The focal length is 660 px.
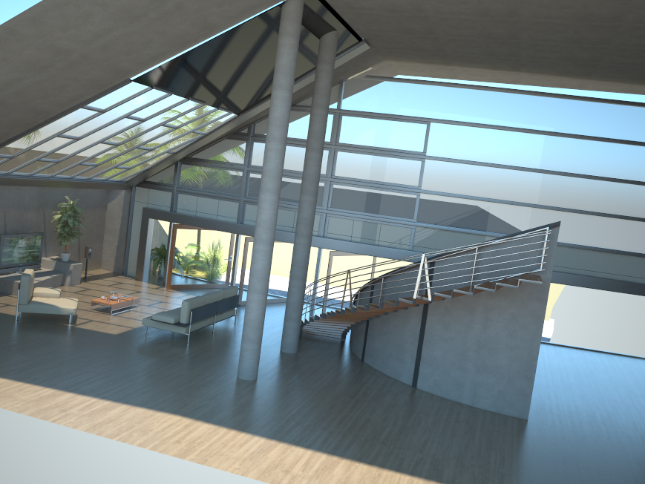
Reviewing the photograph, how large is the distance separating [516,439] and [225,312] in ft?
24.7

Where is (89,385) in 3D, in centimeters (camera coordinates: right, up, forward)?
(-383, -236, 1073)

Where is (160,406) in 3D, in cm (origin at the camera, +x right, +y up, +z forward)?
(-253, -257, 1025)

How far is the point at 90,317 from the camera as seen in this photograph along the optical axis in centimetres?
1510

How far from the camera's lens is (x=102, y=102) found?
13.0m

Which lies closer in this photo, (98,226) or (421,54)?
(421,54)

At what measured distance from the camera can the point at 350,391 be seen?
40.3 feet

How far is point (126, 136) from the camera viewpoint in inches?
617

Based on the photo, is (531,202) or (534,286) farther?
(531,202)

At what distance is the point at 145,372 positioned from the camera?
464 inches

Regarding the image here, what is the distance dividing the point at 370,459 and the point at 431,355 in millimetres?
3832

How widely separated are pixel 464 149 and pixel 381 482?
10531 millimetres

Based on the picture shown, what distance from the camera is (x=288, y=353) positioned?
563 inches

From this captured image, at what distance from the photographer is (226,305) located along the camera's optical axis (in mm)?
15660

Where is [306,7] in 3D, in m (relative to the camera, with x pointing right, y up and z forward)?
(-0.30, 4.29, 12.04)

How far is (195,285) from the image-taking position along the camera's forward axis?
20206 mm

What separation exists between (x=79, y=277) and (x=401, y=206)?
30.3ft

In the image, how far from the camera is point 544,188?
17.0m

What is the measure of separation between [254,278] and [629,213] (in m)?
10.3

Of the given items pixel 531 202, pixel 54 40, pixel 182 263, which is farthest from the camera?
pixel 182 263

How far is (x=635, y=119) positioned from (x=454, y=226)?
514cm

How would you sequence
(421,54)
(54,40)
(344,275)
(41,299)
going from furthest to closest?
(344,275), (421,54), (41,299), (54,40)

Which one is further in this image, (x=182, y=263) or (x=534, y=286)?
(x=182, y=263)
